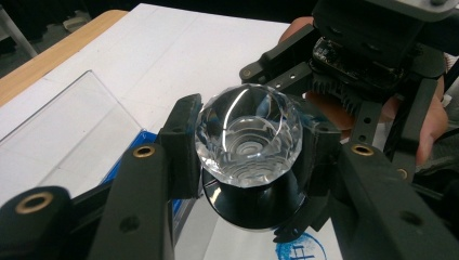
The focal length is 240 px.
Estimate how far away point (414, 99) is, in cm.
12.6
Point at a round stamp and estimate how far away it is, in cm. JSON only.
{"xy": [304, 248], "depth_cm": 20.2}
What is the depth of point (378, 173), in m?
0.07
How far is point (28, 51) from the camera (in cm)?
140.4
